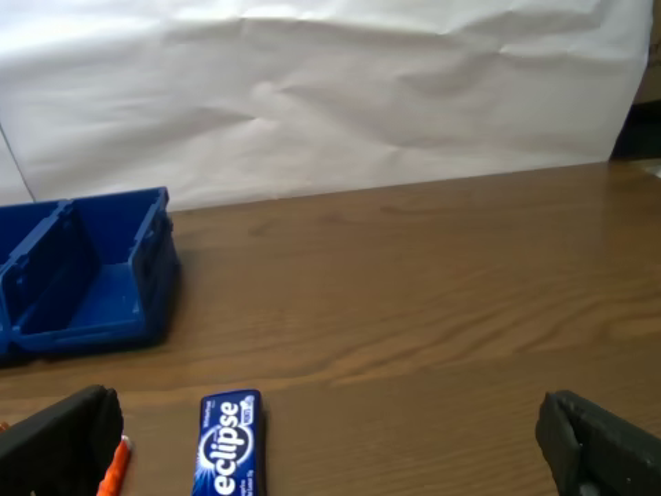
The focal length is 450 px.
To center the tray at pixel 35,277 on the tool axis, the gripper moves 24.5 cm left and 11.5 cm down.
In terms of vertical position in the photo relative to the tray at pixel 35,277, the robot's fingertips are further down.
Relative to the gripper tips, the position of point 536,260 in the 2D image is higher.
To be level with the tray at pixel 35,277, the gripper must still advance 23.1 cm.
